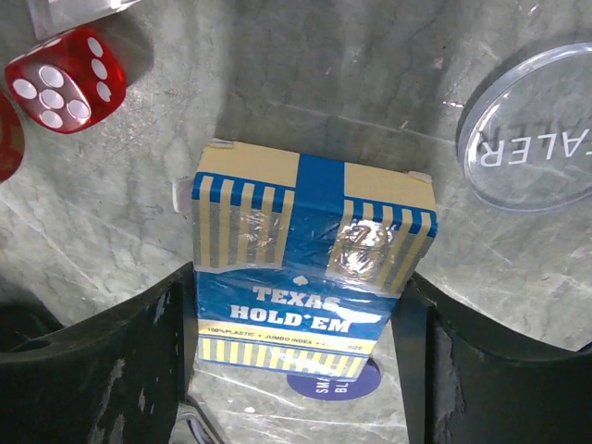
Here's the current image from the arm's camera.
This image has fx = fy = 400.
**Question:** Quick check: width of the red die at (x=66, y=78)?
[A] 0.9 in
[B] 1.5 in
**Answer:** A

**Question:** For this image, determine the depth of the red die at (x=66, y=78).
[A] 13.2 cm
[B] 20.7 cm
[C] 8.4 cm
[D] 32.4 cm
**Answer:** C

